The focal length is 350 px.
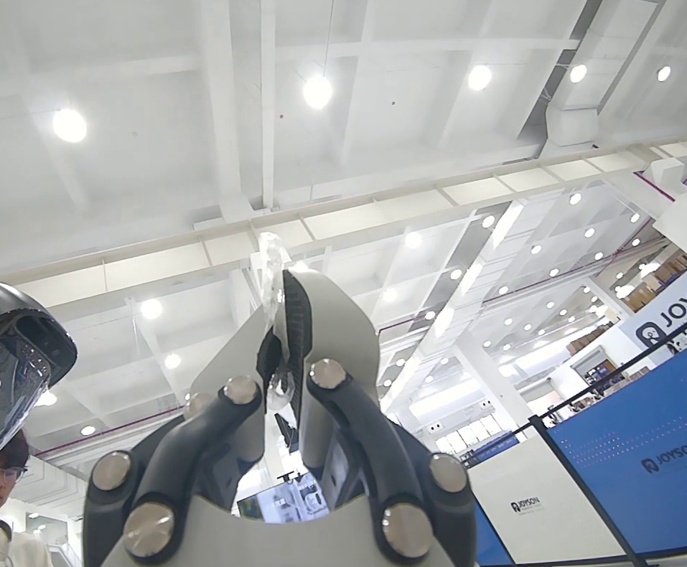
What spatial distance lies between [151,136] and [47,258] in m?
1.996

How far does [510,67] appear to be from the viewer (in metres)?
5.014

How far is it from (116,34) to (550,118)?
20.481ft

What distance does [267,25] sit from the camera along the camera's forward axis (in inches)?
130.04

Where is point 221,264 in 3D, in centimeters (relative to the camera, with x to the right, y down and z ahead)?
(-142.8, -16.5, 384.4)

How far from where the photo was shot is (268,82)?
3.614m

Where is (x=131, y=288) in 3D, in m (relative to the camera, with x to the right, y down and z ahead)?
(-2.348, 0.095, 3.527)

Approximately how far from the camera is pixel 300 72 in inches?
154.71

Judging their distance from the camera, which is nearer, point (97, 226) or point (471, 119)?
point (97, 226)

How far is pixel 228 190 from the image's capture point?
13.937ft

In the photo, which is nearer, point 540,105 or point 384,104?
point 384,104

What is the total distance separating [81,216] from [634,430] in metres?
5.407

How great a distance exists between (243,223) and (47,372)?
3942 mm

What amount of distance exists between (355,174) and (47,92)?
12.289ft

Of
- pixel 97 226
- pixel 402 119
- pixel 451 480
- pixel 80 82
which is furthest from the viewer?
pixel 402 119

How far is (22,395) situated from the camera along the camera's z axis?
0.358m

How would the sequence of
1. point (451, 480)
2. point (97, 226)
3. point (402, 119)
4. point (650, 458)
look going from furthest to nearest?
point (402, 119) > point (97, 226) > point (650, 458) > point (451, 480)

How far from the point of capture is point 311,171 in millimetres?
4830

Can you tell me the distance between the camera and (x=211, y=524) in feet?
0.237

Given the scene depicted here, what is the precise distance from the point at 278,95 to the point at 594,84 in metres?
4.871

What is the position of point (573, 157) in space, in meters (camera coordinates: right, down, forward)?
(3.807, -2.054, 6.063)

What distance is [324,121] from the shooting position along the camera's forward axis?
4.470 meters

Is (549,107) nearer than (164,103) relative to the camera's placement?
No
